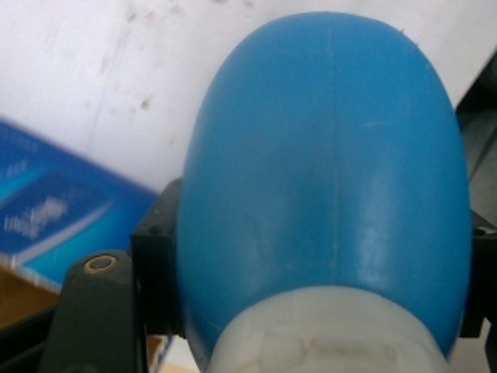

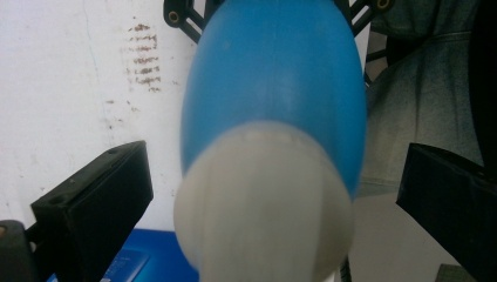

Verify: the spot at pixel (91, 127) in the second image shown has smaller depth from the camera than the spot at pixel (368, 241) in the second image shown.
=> Yes
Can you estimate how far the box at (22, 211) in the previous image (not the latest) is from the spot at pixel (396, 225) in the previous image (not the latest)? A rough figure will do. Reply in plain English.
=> Straight-line distance, the spot at pixel (396, 225) in the previous image (not the latest) to the box at (22, 211) in the previous image (not the latest): 28 cm.
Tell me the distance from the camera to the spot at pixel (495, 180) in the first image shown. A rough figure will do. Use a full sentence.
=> Judging by eye, the spot at pixel (495, 180) in the first image shown is 42 cm from the camera.
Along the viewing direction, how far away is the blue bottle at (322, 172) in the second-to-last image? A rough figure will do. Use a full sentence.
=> The distance between the camera and the blue bottle at (322, 172) in the second-to-last image comes out to 7 cm.
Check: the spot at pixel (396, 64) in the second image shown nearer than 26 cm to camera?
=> No
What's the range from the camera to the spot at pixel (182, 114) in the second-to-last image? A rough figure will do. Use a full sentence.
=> The spot at pixel (182, 114) in the second-to-last image lies at roughly 33 cm from the camera.
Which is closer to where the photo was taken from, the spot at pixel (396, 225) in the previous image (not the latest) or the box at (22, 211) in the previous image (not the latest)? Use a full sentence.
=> Looking at the spot at pixel (396, 225) in the previous image (not the latest) and the box at (22, 211) in the previous image (not the latest), the camera sits closer to the spot at pixel (396, 225) in the previous image (not the latest).
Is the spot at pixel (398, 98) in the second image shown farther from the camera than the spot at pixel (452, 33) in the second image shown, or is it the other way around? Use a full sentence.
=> Comparing the spot at pixel (398, 98) in the second image shown with the spot at pixel (452, 33) in the second image shown, the object at greater depth is the spot at pixel (398, 98) in the second image shown.
